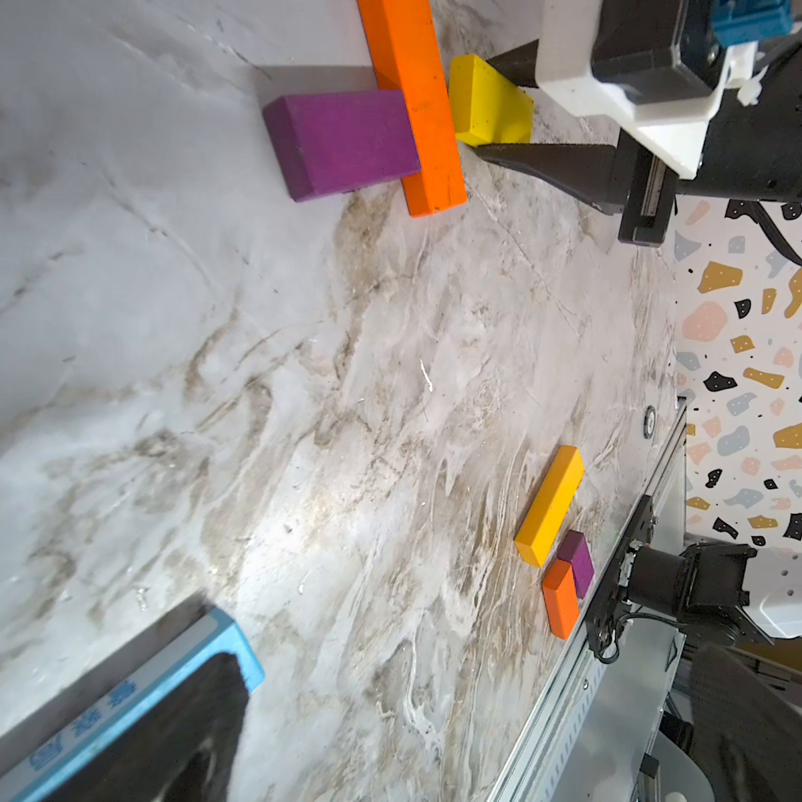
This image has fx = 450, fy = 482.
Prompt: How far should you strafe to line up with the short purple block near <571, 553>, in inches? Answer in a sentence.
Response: The horizontal offset in the image from the tool tip to the short purple block near <571, 553> is 3.5 in to the right.

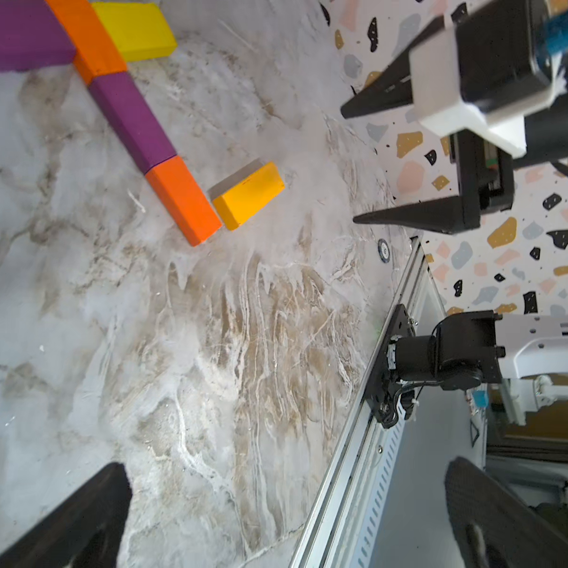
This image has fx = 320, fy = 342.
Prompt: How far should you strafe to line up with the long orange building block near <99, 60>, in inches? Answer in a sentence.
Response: The horizontal offset in the image from the tool tip to the long orange building block near <99, 60> is 4.9 in to the left.

